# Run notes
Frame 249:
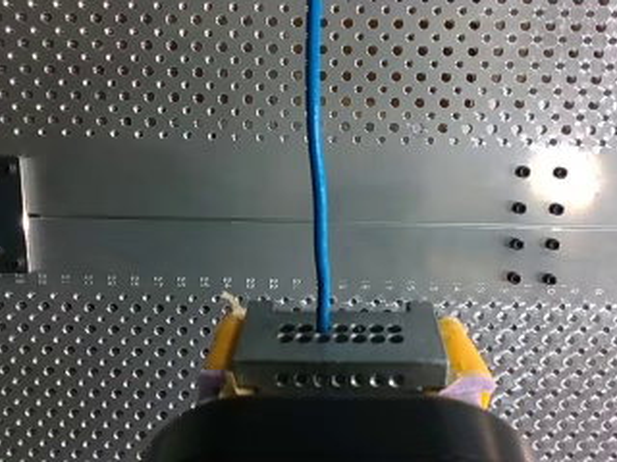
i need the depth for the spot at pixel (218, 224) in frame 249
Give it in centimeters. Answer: About 50.1 centimetres.
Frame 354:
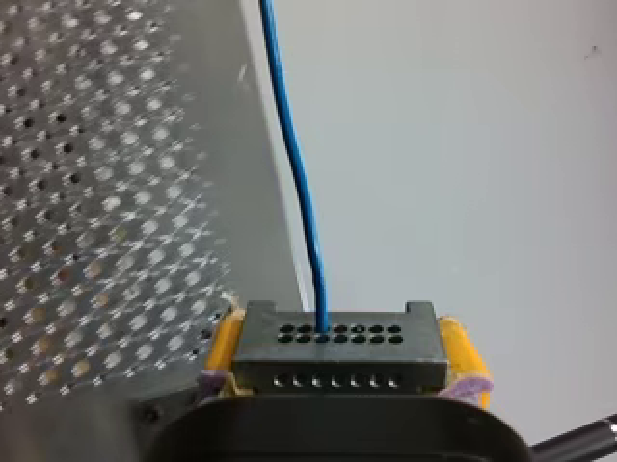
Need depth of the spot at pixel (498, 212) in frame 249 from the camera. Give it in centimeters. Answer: About 48.7 centimetres.
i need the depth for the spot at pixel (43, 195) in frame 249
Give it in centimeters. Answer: About 50.5 centimetres.
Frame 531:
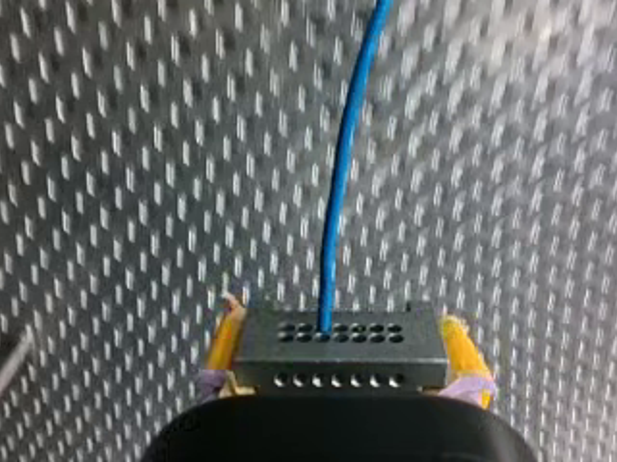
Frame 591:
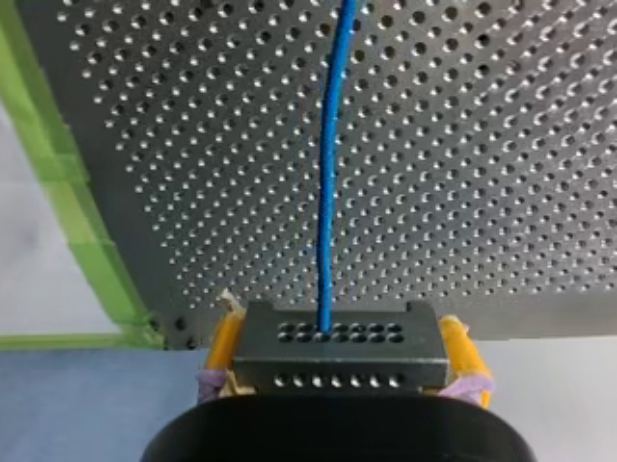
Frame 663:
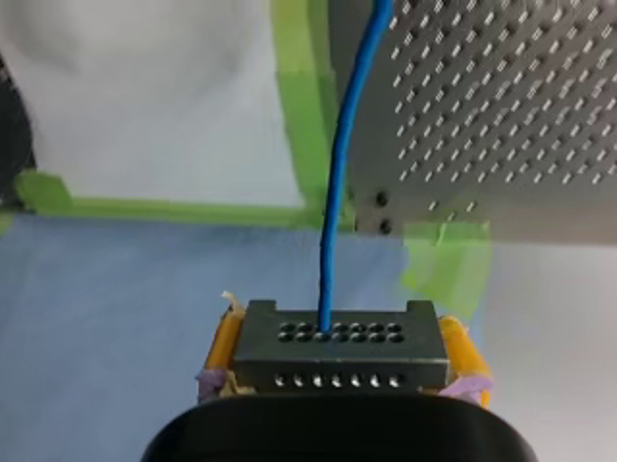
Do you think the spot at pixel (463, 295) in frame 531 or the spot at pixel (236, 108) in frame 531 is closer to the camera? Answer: The spot at pixel (236, 108) in frame 531.
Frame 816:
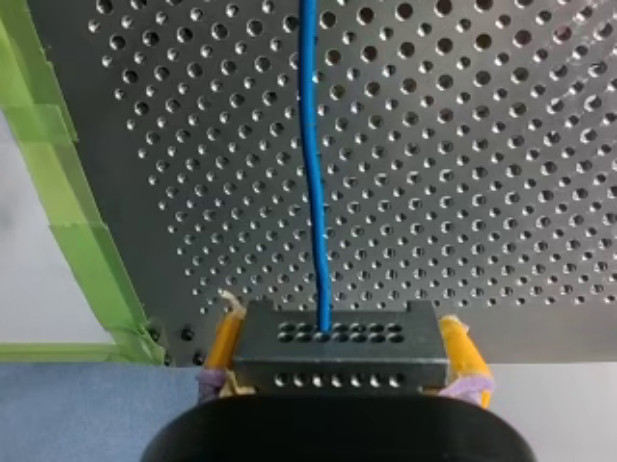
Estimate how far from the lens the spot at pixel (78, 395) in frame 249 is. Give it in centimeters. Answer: About 53.3 centimetres.
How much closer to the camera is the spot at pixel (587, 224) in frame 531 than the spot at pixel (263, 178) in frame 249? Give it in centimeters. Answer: 20.6 centimetres.
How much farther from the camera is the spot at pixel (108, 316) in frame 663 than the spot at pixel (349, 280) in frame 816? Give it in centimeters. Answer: 26.2 centimetres.
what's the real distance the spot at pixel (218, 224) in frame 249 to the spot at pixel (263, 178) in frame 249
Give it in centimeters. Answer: About 5.5 centimetres.
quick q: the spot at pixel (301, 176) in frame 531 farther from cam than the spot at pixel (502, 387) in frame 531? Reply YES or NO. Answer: NO.
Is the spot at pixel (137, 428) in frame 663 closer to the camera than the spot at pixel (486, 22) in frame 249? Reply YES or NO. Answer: NO.
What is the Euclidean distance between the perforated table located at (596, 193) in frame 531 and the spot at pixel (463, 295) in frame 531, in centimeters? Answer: About 8.3 centimetres.
